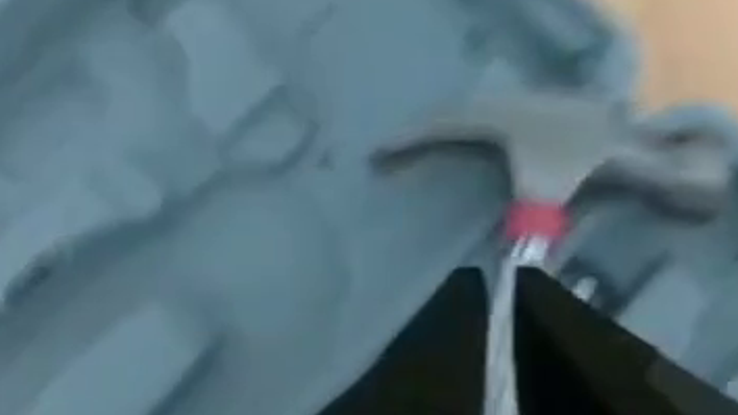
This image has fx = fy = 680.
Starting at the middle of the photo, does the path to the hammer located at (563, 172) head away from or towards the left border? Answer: away from
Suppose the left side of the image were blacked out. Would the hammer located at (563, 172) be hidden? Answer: no
